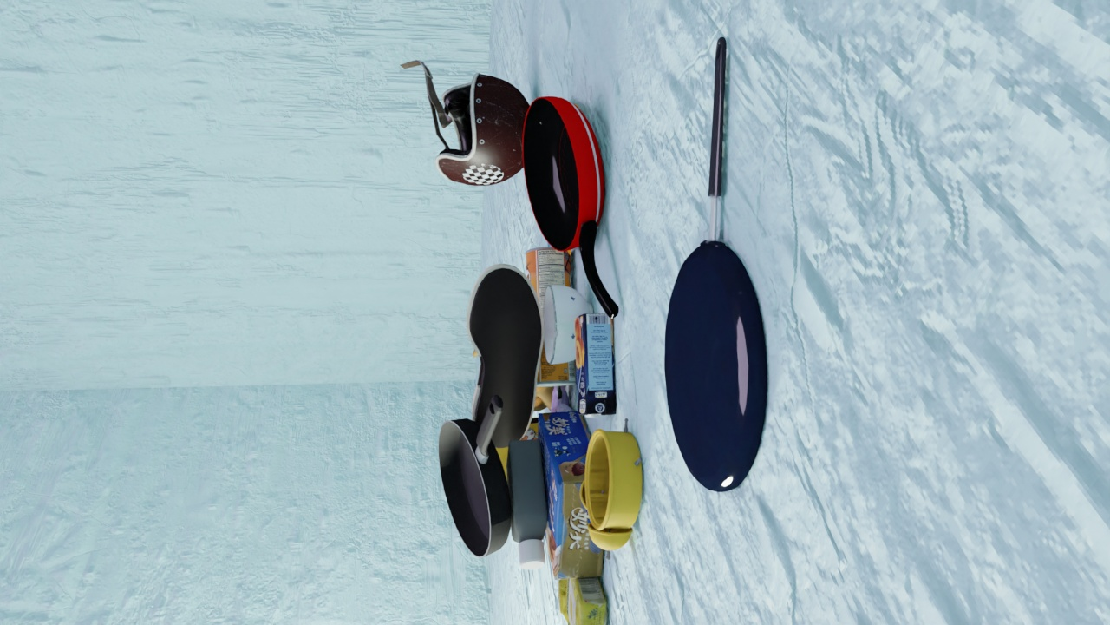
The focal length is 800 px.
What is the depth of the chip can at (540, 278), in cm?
126.9
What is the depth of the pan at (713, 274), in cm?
63.4
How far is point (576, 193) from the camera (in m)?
1.018
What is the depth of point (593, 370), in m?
1.003
